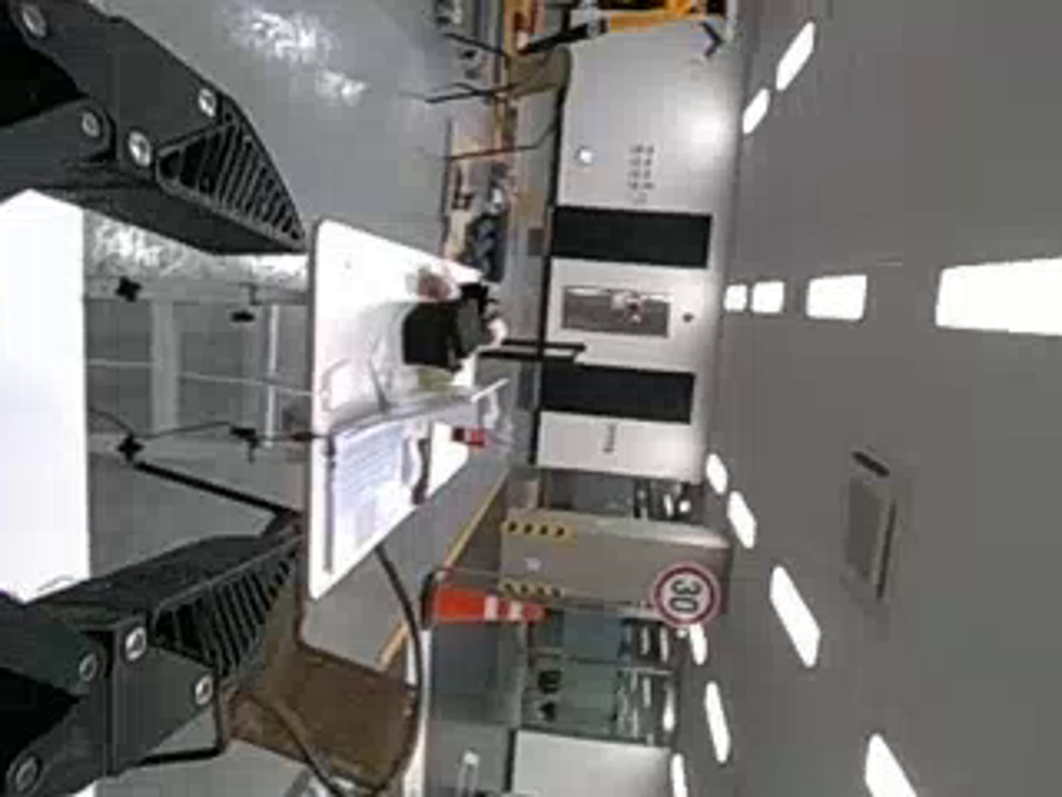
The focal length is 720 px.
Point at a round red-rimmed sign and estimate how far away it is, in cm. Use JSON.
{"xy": [688, 586], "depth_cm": 510.7}
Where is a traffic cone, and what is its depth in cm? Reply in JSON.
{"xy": [462, 606], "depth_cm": 487.5}
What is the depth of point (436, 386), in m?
1.668
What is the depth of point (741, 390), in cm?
779.1
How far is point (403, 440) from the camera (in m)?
1.538
